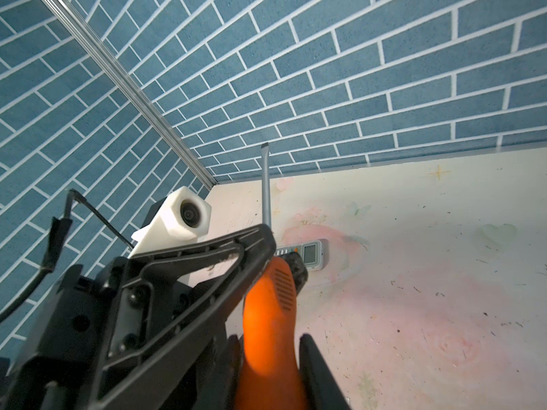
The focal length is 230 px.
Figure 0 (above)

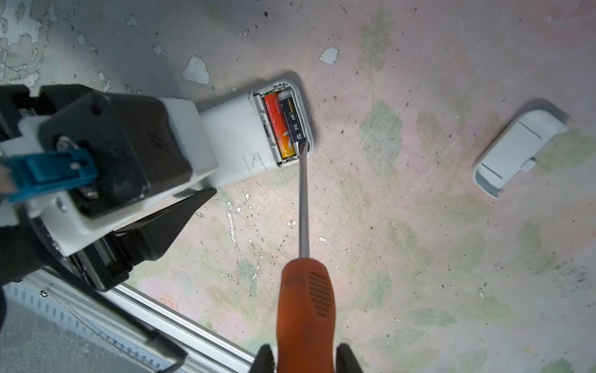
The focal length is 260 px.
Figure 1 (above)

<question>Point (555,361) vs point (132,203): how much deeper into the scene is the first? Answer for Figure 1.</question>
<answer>Around 14.6cm deeper.</answer>
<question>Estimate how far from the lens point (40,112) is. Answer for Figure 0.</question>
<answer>Close to 51.8cm.</answer>
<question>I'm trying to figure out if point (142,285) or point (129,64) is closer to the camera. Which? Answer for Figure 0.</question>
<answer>Point (142,285), I think.</answer>
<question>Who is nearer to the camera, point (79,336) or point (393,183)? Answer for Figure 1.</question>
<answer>Pretty sure it's point (393,183).</answer>
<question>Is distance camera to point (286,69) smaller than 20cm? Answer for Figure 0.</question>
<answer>Nope.</answer>
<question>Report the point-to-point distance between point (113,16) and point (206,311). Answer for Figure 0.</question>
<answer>Roughly 70.6cm.</answer>
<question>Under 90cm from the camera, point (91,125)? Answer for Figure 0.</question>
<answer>Yep.</answer>
